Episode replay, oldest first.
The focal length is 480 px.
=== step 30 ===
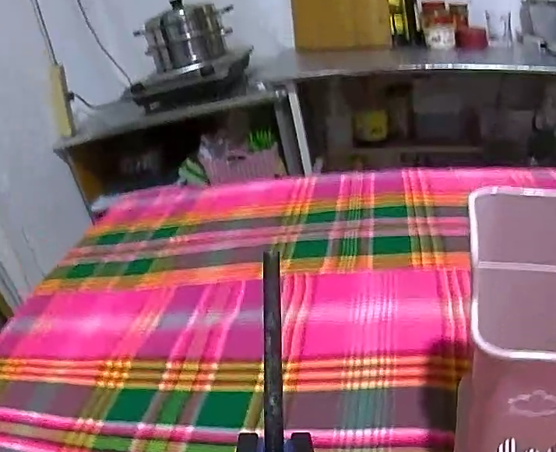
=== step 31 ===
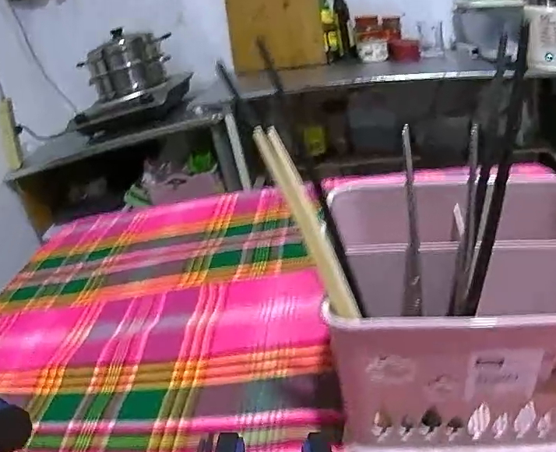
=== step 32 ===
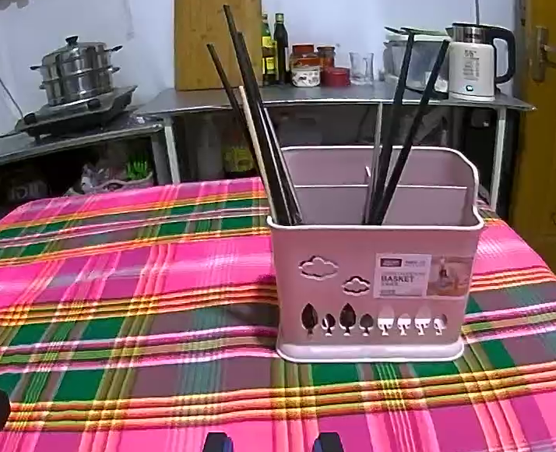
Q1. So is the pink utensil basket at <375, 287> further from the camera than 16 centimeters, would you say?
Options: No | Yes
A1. Yes

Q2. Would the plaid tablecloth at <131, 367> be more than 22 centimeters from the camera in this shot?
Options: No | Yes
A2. Yes

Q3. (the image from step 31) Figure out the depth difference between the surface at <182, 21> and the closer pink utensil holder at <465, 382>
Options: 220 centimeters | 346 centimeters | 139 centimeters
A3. 139 centimeters

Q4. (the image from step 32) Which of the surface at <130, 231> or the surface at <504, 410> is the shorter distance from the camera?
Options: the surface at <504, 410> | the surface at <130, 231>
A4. the surface at <504, 410>

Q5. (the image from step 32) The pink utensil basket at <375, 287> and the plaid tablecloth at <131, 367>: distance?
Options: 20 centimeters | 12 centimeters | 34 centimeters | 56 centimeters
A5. 20 centimeters

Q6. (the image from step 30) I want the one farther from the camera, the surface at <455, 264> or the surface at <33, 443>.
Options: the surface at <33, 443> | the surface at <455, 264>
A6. the surface at <455, 264>

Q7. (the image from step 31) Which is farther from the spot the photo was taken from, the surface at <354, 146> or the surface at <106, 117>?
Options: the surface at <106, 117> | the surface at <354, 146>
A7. the surface at <354, 146>

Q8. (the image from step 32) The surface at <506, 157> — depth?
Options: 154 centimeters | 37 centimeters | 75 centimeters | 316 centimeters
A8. 154 centimeters

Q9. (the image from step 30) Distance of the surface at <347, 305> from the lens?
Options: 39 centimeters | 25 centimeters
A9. 39 centimeters

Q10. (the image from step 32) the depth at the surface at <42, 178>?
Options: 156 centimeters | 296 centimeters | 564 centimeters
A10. 156 centimeters

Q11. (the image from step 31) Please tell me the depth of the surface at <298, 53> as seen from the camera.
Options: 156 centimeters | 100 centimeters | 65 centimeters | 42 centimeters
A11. 156 centimeters

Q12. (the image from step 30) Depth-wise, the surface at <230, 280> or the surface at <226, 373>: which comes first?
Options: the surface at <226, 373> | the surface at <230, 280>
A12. the surface at <226, 373>

